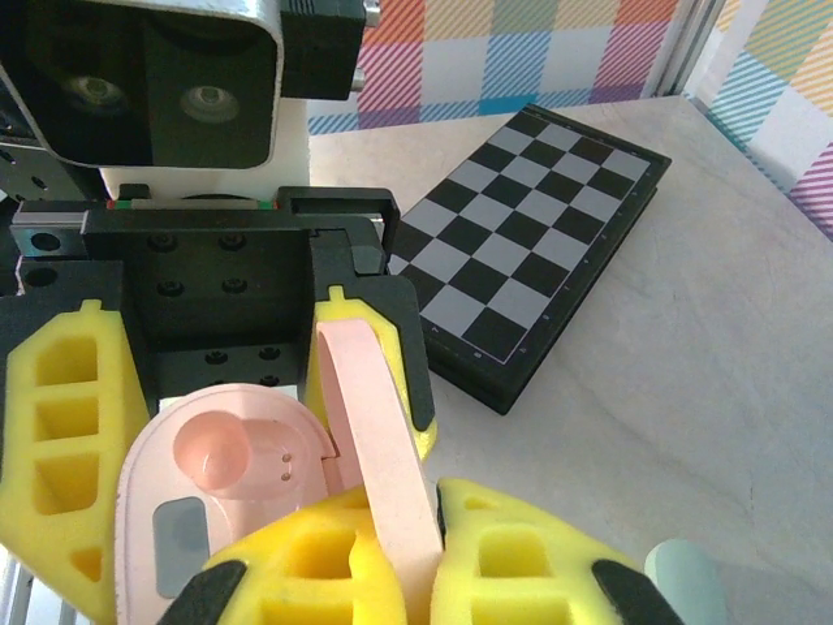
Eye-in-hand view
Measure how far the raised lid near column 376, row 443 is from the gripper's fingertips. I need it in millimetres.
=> 29 millimetres
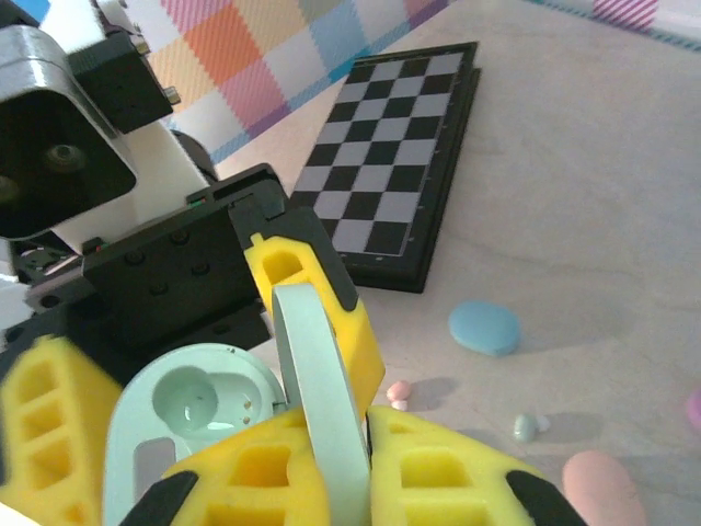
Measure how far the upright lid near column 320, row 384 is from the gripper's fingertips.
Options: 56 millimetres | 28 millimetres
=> 28 millimetres
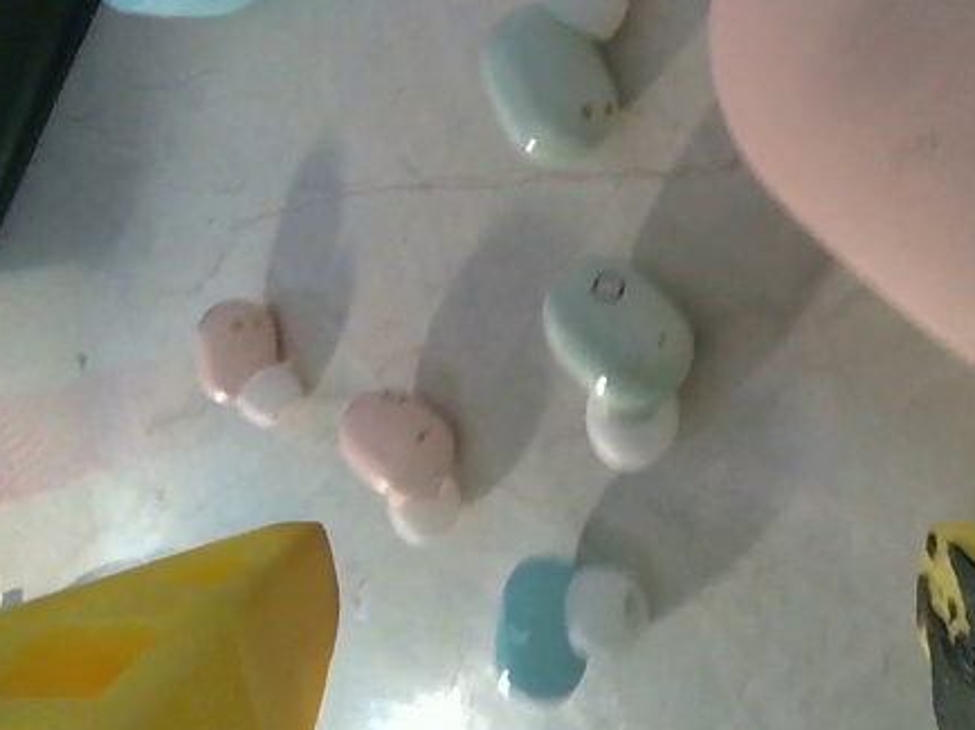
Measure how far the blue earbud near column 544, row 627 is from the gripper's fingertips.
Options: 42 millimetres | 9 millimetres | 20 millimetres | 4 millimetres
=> 42 millimetres
